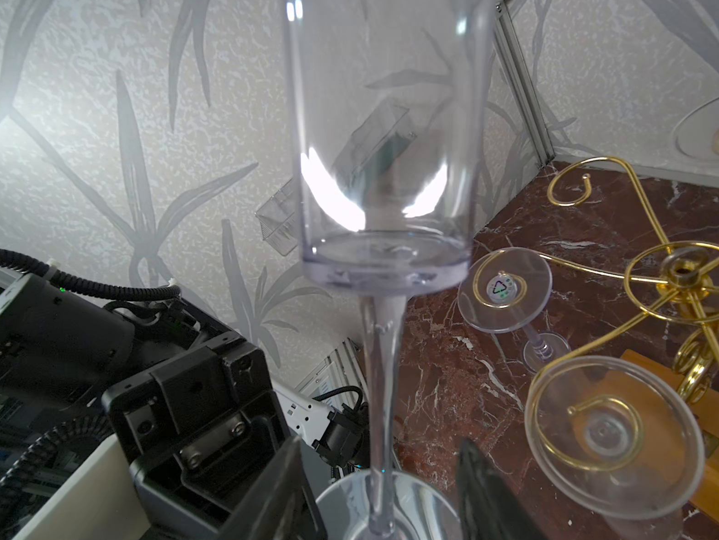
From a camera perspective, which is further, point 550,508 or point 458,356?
point 458,356

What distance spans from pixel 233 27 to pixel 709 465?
88.3cm

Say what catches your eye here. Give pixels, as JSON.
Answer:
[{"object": "thin stem", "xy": [381, 372]}]

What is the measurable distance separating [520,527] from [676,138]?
0.925 ft

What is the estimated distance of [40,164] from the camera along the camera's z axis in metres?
0.561

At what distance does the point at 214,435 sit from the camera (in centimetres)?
14.7

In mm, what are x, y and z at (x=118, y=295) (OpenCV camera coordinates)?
(-153, 15, 204)

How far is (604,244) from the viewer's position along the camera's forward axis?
55.9 centimetres

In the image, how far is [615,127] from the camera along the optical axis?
0.620m

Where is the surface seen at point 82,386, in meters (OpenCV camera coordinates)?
(-0.162, 0.064, 0.188)

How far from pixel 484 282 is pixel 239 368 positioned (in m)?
0.188

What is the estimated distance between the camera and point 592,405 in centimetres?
15.7

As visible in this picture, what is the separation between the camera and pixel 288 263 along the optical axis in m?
0.759

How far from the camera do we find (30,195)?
1.884 feet

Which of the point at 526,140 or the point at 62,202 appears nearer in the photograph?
the point at 62,202

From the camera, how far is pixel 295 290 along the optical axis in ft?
2.602

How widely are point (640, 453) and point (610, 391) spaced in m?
0.027
